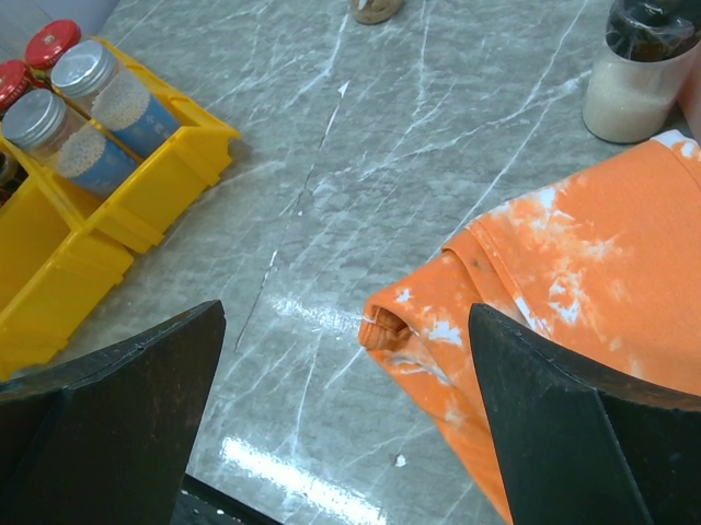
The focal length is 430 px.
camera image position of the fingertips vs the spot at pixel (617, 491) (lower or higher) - higher
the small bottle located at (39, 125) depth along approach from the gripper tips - 9.6 in
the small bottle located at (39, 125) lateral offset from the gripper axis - left: 10.8 in
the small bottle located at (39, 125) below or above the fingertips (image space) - above
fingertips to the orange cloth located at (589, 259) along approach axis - 4.3 in
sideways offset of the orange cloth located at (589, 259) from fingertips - right: 6.5 in
